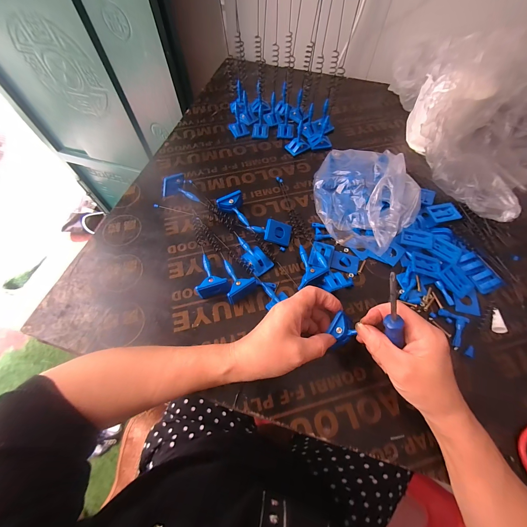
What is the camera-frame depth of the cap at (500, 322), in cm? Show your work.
Opposite edges: (493, 309), (504, 333)
True span across the line of sight ≈ 3.7 cm
Apparent span = √((504 - 493)² + (333 - 309)²) = 26 px
Focal length ≈ 240 px
Distance = focal length · true span / apparent span = 240 · 3.7 / 26 = 34.2 cm
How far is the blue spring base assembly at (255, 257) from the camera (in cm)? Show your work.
Opposite edges: (237, 237), (267, 271)
True span across the line of sight ≈ 7.2 cm
Apparent span = √((267 - 237)² + (271 - 237)²) = 45 px
Distance = focal length · true span / apparent span = 240 · 7.2 / 45 = 38.4 cm
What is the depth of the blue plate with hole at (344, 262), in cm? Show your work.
Opposite edges: (331, 259), (358, 267)
True span across the line of sight ≈ 4.5 cm
Apparent span = √((358 - 331)² + (267 - 259)²) = 28 px
Distance = focal length · true span / apparent span = 240 · 4.5 / 28 = 38.6 cm
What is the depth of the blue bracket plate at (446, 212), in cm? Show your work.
Opposite edges: (429, 216), (457, 209)
True span across the line of sight ≈ 4.9 cm
Apparent span = √((457 - 429)² + (216 - 209)²) = 29 px
Distance = focal length · true span / apparent span = 240 · 4.9 / 29 = 40.6 cm
